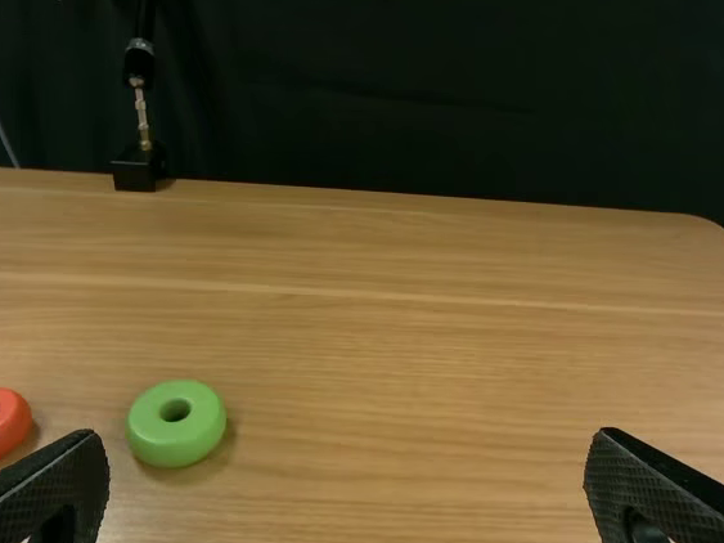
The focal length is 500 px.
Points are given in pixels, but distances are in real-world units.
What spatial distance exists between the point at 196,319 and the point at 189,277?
0.202 ft

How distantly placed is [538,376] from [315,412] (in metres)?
0.160

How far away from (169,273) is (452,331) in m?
0.242

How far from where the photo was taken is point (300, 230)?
51.0cm

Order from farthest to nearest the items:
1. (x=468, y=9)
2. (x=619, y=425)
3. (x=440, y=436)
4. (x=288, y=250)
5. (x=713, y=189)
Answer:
(x=713, y=189) → (x=468, y=9) → (x=288, y=250) → (x=619, y=425) → (x=440, y=436)

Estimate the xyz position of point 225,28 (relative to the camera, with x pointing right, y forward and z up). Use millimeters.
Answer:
(-171, 617, 304)

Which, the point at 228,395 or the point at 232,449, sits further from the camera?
the point at 228,395

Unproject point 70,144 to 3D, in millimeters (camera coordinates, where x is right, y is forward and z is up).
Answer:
(-400, 665, 174)

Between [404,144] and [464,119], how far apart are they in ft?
0.282

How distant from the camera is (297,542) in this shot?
9.21 inches

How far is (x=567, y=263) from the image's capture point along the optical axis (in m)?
0.504

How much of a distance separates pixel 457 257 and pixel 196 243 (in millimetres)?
252

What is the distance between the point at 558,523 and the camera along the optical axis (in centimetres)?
25.7

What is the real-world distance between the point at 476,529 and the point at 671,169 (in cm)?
65.0

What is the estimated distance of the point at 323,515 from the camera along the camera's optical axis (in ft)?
0.811

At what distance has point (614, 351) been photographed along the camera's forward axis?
38.6 centimetres

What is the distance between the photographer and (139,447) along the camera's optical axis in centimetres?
25.3

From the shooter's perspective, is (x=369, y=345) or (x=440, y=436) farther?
(x=369, y=345)

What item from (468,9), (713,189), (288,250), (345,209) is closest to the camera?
(288,250)

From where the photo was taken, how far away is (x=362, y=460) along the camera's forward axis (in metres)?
0.278

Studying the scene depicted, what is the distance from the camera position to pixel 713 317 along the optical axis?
44.3 cm

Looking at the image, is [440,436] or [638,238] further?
[638,238]

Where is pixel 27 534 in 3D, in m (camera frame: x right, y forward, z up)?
(-0.049, 0.071, -0.039)
